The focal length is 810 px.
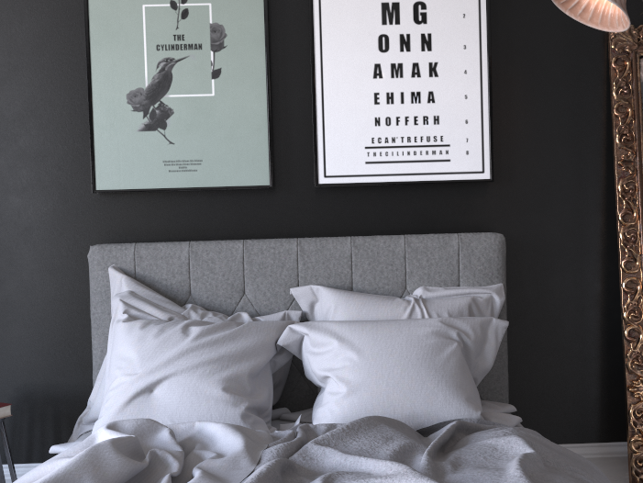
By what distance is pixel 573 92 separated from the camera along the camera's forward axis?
3.60 metres

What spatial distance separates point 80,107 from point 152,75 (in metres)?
0.36

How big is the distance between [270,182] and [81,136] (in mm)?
860

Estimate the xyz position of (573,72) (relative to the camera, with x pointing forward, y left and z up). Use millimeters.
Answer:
(3595, -1125, 755)

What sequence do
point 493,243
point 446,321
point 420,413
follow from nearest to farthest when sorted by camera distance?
point 420,413 → point 446,321 → point 493,243

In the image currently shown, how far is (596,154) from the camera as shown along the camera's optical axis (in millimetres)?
3607

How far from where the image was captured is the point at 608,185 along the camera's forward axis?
11.8ft

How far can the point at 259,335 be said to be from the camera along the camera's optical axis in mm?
3105

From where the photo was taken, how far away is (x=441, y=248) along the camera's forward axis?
3468 mm

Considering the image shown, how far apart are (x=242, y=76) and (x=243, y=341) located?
1.20 m

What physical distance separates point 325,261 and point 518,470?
154 centimetres

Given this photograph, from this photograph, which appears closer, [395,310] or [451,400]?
[451,400]

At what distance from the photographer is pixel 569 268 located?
143 inches

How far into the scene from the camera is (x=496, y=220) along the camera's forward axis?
3.62 metres

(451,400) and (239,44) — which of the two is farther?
(239,44)

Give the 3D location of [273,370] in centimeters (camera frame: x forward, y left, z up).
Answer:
(319, 19, -50)

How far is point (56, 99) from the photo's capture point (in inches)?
142

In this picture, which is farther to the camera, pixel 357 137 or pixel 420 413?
pixel 357 137

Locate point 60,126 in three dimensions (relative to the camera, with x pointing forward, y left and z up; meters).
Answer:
(3.62, 1.15, 0.51)

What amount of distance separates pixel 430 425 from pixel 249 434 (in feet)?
2.28

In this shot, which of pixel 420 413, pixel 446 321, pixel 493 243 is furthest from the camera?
pixel 493 243

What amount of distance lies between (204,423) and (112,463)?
46cm

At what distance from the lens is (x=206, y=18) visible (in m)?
3.55
